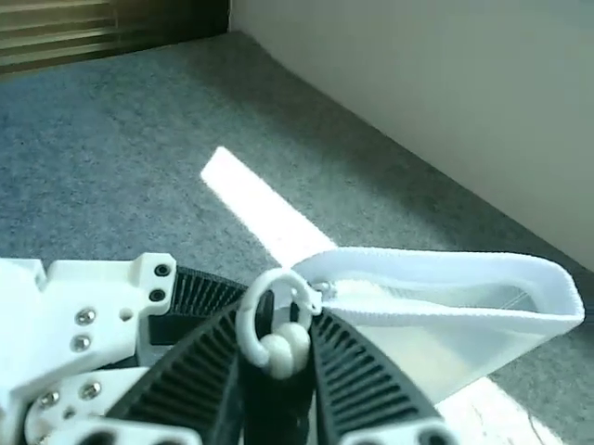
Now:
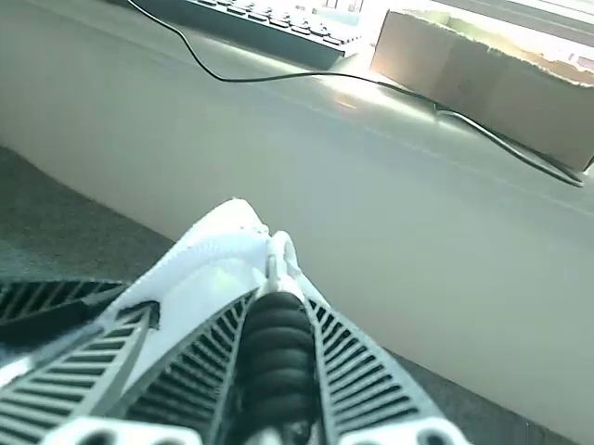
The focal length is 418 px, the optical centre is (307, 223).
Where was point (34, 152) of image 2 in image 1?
[275, 30]
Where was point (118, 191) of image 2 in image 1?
[341, 69]
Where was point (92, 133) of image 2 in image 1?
[331, 12]
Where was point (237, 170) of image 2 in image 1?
[465, 49]
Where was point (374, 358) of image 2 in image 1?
on the gripper
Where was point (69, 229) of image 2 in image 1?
[296, 98]
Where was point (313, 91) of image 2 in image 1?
out of view
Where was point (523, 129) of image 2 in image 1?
out of view
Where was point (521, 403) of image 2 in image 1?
out of view
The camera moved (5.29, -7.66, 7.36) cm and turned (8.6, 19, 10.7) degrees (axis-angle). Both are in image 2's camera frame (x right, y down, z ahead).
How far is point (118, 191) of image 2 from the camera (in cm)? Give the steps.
Match in image 1: (341, 69)
Lens distortion: small
Corrected for the turn = (341, 69) rotated by (-8.6, -19, -10.7) degrees = (178, 142)
Shift in x = 178 - 118 = 60 px
Pixels from centre = 178 - 307 = -129 px
Depth = (focal length * move right - pixels from centre * move ahead) / shift = (418 * 5.29 - (-129) * 7.36) / 60 = (2211.22 - (-949.44)) / 60 = 3160.66 / 60 = 52.7 cm
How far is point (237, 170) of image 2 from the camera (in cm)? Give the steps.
Match in image 1: (465, 49)
Lens distortion: small
Corrected for the turn = (465, 49) rotated by (-8.6, -19, -10.7) degrees = (291, 115)
Shift in y = 115 - 170 = -55 px
Pixels from centre = 115 - 223 = -108 px
Depth = (focal length * move down - pixels from centre * move ahead) / shift = (418 * (-7.66) - (-108) * 7.36) / (-55) = (-3201.88 - (-794.88)) / (-55) = -2407 / (-55) = 43.8 cm
